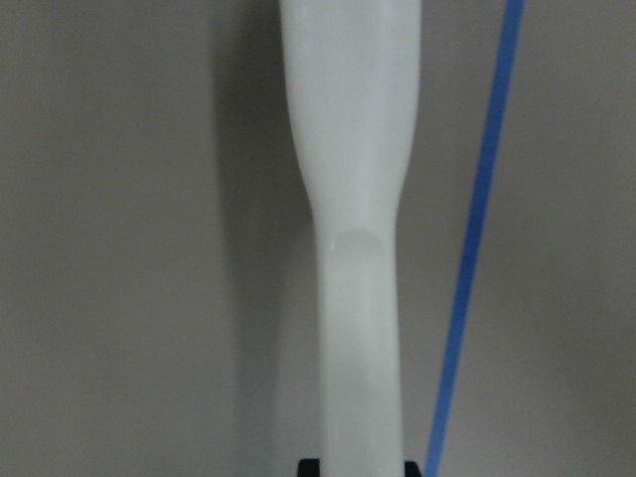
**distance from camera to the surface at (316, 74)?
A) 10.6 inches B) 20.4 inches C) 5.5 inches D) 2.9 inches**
C) 5.5 inches

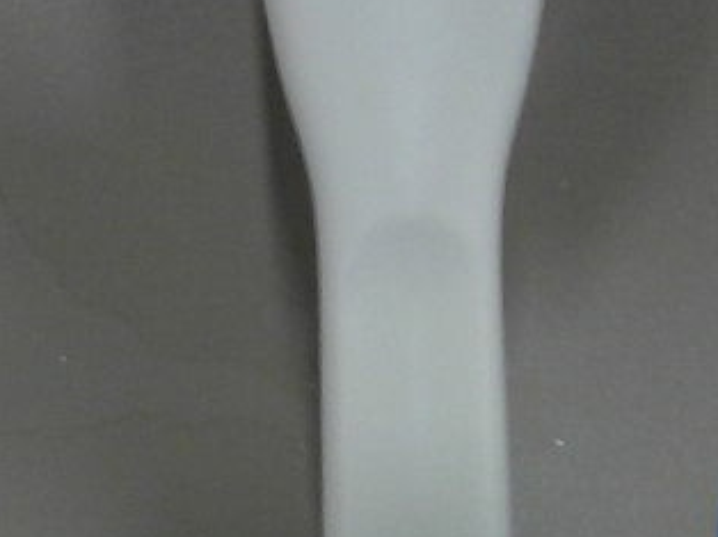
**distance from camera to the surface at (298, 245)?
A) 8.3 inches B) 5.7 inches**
A) 8.3 inches

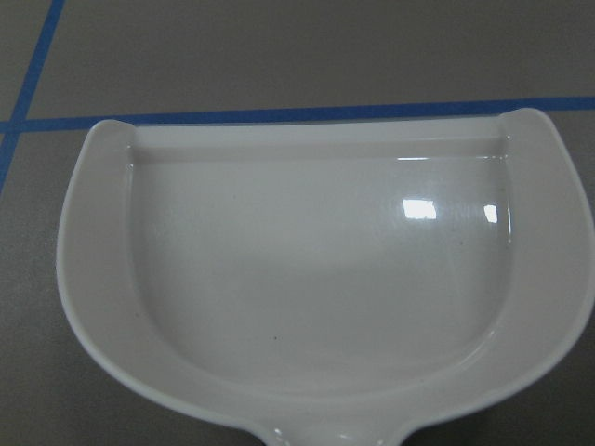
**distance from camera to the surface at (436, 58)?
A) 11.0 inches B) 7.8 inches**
A) 11.0 inches

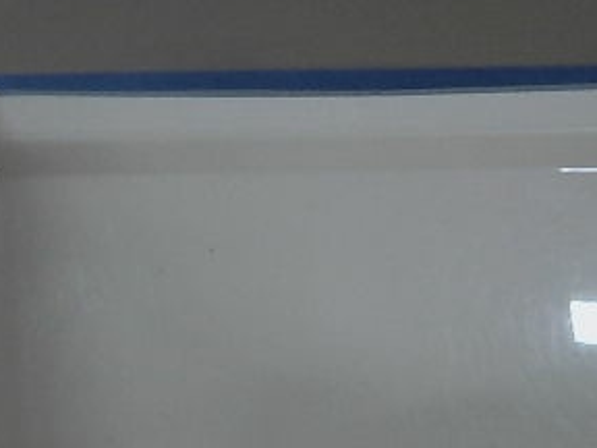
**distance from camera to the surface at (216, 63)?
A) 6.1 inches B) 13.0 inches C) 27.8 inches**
B) 13.0 inches

